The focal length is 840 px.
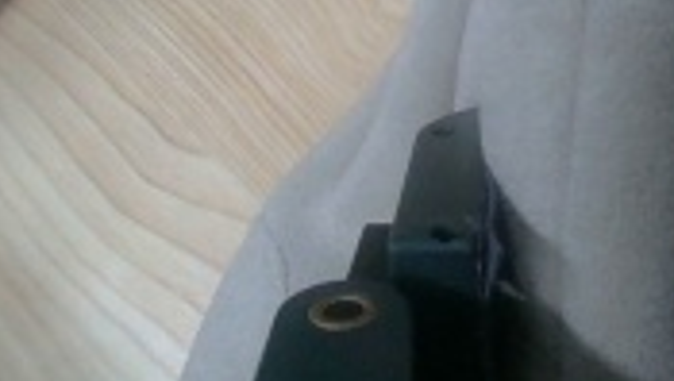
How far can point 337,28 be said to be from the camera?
187mm

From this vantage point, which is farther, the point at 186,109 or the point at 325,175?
the point at 186,109

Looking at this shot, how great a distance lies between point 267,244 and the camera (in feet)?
0.559

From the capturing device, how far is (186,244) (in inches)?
7.31

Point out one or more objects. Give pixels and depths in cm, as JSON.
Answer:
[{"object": "glove", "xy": [610, 71], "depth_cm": 8.0}]

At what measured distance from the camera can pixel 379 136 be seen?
16.0 cm

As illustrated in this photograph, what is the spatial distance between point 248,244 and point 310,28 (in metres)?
0.052

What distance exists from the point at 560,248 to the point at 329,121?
100 millimetres

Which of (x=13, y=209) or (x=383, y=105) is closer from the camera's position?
(x=383, y=105)

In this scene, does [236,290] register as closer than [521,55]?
No

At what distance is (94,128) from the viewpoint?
216 millimetres

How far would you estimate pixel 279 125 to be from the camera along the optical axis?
0.607 feet

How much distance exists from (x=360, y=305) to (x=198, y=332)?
0.100 metres

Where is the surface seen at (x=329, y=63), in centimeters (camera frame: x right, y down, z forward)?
(-0.1, -2.8, 18.4)

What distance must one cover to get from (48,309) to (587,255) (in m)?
0.148

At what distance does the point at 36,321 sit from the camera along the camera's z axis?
0.200 m

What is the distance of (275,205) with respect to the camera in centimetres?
17.3

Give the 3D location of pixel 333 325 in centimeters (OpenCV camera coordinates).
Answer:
(0.0, 1.1, 7.3)
